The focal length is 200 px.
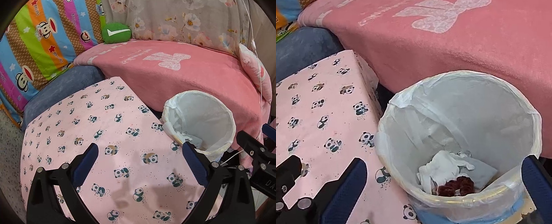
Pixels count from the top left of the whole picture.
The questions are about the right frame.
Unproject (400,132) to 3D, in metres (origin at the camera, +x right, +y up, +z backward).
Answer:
(-0.024, -0.034, -0.349)

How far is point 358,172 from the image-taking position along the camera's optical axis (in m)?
0.110

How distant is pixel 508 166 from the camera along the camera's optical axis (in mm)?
381

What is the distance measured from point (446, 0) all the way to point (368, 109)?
1.462 ft

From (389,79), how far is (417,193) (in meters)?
0.455

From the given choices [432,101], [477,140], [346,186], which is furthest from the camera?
[477,140]

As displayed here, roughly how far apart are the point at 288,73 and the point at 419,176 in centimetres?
66.6

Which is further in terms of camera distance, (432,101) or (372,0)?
(372,0)

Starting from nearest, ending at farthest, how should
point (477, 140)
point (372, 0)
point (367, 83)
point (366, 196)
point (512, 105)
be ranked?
point (366, 196), point (512, 105), point (477, 140), point (367, 83), point (372, 0)

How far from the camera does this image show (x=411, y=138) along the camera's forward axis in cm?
38.8

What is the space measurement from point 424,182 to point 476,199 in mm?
210

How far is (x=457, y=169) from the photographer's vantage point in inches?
17.16

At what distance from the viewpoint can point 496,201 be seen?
227 millimetres

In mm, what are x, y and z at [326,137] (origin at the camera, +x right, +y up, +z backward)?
(-160, -46, -346)

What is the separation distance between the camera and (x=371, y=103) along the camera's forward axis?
0.411 metres

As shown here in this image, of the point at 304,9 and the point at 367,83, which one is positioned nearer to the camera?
the point at 367,83

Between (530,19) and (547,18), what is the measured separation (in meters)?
0.055

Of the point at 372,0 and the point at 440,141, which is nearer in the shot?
the point at 440,141

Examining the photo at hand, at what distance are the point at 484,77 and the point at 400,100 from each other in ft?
0.505

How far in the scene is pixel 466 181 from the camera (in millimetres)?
408

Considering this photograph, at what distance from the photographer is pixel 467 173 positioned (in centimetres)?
43.2

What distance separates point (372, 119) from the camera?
354 mm

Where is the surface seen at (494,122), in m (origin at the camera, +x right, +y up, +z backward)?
(0.161, -0.023, -0.391)
